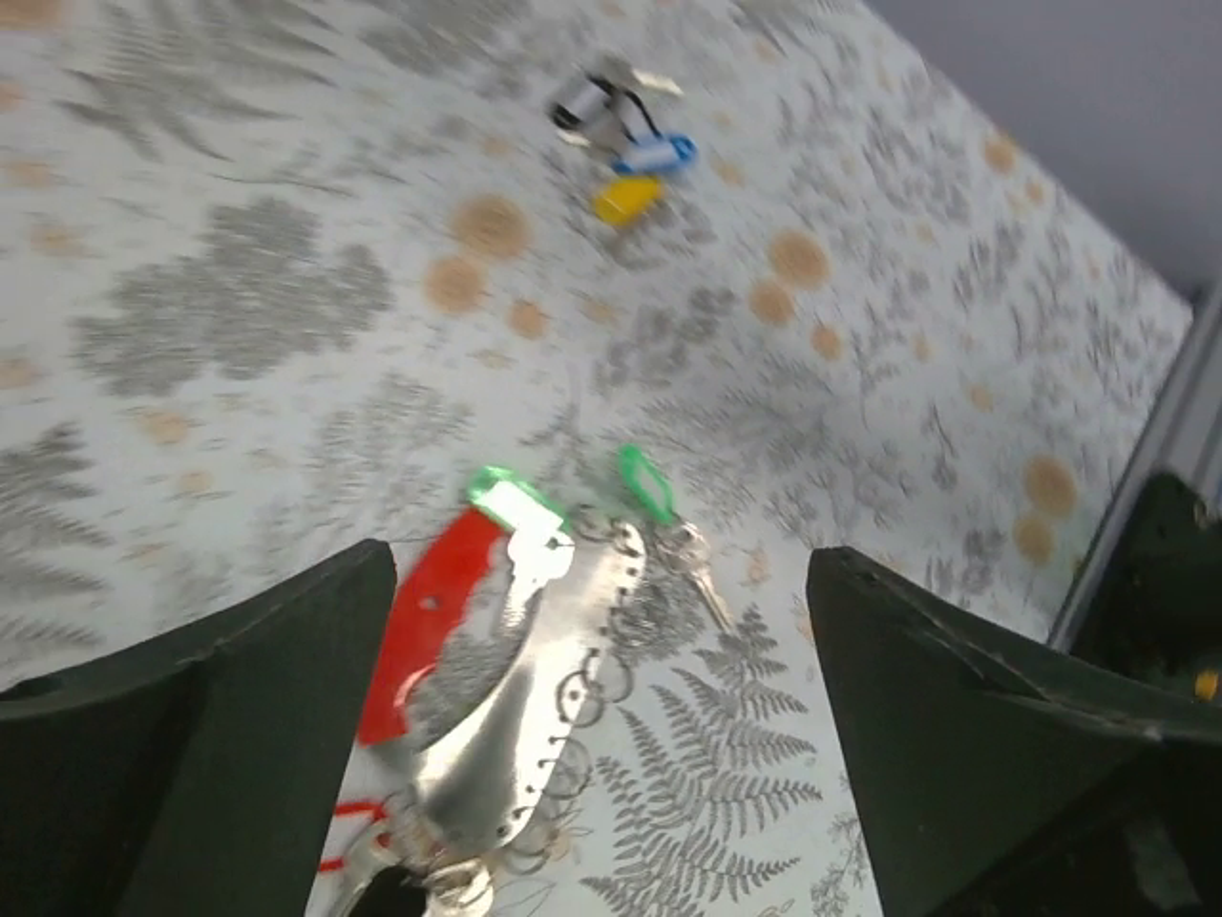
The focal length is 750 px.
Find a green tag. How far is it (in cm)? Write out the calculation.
Location: (652, 488)
Edges: (621, 450), (675, 519)
Size in the image = √((675 − 621)² + (519 − 450)²) = 88 px
Real size ≈ 4.2 cm
Distance = focal length × real size ÷ size in the image = 750 × 4.2 ÷ 88 = 35.8 cm
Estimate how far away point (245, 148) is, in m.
0.35
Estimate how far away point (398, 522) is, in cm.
31.5
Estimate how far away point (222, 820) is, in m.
0.09
